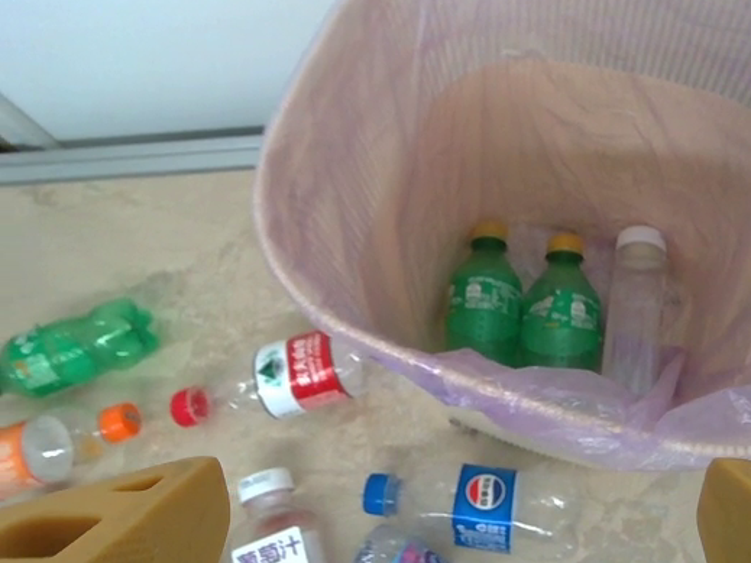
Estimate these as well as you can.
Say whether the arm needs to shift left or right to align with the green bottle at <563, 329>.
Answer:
Right.
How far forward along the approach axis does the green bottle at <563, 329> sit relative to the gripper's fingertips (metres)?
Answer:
0.298 m.
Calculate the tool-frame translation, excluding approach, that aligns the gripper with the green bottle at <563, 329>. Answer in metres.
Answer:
0.075 m to the right, 0.154 m down.
